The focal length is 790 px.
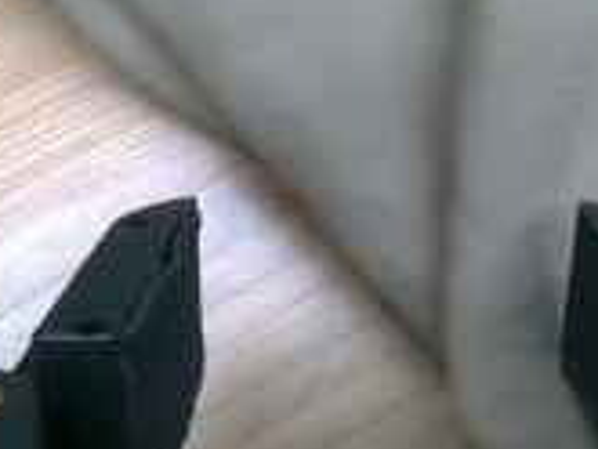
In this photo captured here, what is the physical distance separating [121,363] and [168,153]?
0.235 feet

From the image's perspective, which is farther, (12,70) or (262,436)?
(12,70)

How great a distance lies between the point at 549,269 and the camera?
108 mm

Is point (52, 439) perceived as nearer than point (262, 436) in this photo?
Yes

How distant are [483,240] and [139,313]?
0.05m

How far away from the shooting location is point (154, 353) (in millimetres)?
79

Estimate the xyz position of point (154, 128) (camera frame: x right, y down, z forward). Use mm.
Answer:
(-26, -17, 139)

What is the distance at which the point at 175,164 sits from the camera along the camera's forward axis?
0.14 meters

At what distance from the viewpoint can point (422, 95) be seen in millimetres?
122

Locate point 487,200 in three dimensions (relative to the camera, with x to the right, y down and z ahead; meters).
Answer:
(0.027, -0.003, 0.111)

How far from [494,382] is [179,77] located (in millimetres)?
72

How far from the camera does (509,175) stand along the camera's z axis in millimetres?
113

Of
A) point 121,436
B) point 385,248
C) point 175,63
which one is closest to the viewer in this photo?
point 121,436

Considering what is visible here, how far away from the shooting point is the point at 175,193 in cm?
13.5

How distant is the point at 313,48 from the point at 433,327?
0.05 metres

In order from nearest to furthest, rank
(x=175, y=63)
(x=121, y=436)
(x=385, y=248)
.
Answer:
(x=121, y=436), (x=385, y=248), (x=175, y=63)

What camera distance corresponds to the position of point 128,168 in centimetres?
13.7

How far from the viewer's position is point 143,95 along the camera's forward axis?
14.0 centimetres

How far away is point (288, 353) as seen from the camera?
12.5 centimetres

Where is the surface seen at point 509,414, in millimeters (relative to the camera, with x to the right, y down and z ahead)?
(26, 24, 98)

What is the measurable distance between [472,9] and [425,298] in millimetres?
48

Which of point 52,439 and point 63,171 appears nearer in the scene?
point 52,439
